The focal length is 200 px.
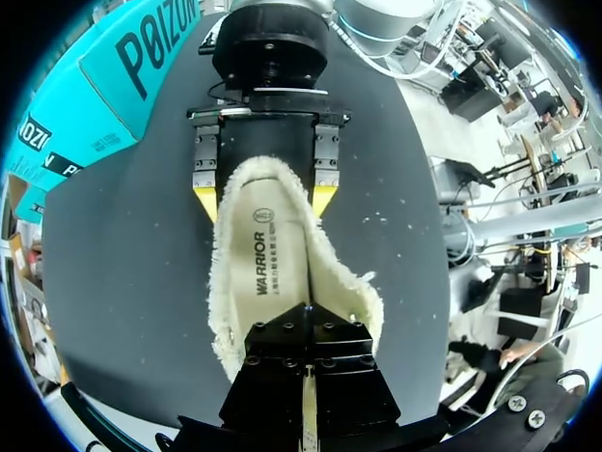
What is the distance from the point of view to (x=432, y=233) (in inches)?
9.09

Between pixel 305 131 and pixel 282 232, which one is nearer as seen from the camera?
pixel 282 232

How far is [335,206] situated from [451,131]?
79.83 inches

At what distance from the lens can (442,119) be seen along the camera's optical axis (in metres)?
1.398

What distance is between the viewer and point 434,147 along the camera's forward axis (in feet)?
4.180

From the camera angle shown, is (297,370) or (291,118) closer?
(297,370)

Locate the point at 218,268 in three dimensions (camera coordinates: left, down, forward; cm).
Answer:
(4.6, 2.3, 10.5)

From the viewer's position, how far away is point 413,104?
1.319m

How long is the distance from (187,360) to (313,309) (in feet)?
0.526

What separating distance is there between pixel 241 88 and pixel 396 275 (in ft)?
0.794

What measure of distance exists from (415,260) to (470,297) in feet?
2.810

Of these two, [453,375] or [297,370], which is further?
[453,375]

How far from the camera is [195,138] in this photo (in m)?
0.188

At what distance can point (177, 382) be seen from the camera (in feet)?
0.461

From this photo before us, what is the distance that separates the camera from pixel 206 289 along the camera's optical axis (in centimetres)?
16.8

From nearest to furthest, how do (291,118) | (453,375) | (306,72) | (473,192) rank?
1. (306,72)
2. (291,118)
3. (473,192)
4. (453,375)

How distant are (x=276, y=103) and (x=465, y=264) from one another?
1.117 metres

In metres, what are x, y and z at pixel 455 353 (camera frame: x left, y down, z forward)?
(-1.164, 0.951, 0.975)

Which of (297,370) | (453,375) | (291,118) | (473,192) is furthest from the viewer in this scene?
(453,375)

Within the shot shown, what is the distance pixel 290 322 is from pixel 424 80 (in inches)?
81.16

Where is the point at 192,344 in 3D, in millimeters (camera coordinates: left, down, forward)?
(108, 115, 155)

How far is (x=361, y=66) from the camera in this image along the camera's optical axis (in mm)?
264

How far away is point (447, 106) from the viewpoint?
1.325 meters
